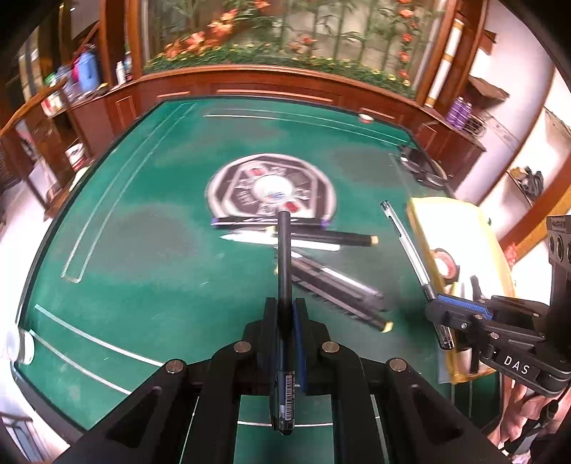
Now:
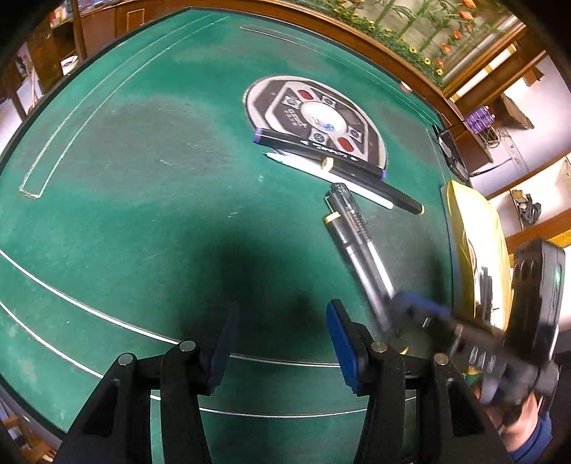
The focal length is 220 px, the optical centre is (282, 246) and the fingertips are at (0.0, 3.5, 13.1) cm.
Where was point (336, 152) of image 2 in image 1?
[278, 219]
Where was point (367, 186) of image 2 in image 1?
[310, 238]
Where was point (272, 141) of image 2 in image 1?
[227, 225]
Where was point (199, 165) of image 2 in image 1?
[179, 253]
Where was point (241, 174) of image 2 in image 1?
[207, 255]
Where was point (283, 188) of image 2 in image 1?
[238, 260]
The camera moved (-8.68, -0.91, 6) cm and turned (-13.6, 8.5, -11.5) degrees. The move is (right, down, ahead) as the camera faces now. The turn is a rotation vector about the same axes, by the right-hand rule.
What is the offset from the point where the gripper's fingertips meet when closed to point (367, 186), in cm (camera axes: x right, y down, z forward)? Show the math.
Same point in image 1: (310, 238)
Lens distortion: too large to triangulate
Estimated depth ≈ 20.7 cm
Right of the camera ≈ 8.8 cm
Down from the camera ≈ -6.1 cm
Offset = (right, down, depth) - fingertips = (8.8, -6.1, 20.7) - (0.0, 3.5, 13.1) = (8.8, -9.6, 7.6) cm
Between the fingers? no
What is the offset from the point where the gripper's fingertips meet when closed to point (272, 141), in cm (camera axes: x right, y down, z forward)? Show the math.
Same point in image 1: (227, 225)
Lens distortion: small
With the camera's turn undone = (227, 225) rotated by (13.6, -8.5, 11.5) degrees = (198, 152)
Disparity in x = 198 - 272 = -74 px
Pixels from centre = 198 - 282 = -84 px
Depth = (focal length × move right - pixels from centre × move ahead) / disparity = (220 × (-8.68) - (-84) × 6) / (-74) = (-1909.6 - (-504)) / (-74) = -1405.6 / (-74) = 19.0 cm
Right of the camera ≈ -0.9 cm
Down from the camera ≈ -9.9 cm
Offset = (right, down, depth) - fingertips = (-0.9, -9.9, 19.0) - (0.0, 3.5, 13.1) = (-0.9, -13.4, 5.9) cm
Between the fingers? no
